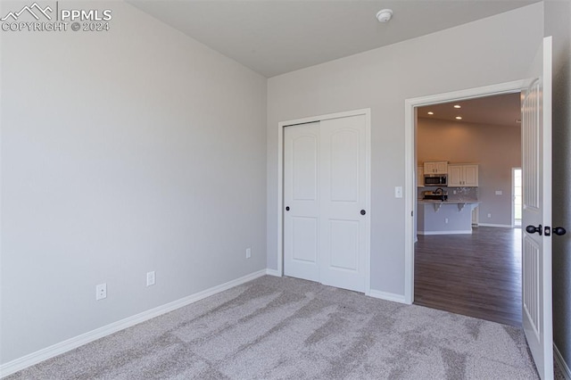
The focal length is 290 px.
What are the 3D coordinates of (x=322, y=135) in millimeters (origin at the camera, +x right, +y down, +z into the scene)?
(470, -697, 3711)

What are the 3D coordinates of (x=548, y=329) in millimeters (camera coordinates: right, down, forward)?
(1498, 796, 1665)

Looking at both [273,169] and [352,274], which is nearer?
[352,274]

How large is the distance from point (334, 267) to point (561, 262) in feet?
6.95

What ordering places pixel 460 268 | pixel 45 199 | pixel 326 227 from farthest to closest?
pixel 460 268 > pixel 326 227 > pixel 45 199

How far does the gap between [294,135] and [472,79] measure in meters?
2.08

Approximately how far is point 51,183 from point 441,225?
8381 mm

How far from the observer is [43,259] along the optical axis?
2.05 metres

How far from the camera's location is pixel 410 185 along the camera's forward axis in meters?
3.06

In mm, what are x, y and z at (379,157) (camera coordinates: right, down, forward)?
(1047, -362, 3250)

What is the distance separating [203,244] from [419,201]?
21.9 feet

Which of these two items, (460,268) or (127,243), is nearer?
(127,243)

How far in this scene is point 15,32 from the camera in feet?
6.37

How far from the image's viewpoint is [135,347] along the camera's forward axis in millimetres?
2211

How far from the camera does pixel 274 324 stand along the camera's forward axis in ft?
8.42

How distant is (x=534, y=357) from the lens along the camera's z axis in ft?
6.37

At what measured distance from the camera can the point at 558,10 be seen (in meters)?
2.09

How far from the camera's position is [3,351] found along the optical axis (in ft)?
6.19

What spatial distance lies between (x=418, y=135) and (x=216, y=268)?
333 inches

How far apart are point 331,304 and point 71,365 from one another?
220 centimetres

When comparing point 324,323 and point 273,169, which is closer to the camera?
point 324,323

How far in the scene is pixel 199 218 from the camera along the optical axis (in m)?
3.18

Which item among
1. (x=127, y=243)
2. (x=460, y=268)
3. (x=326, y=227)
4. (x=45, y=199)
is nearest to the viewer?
(x=45, y=199)
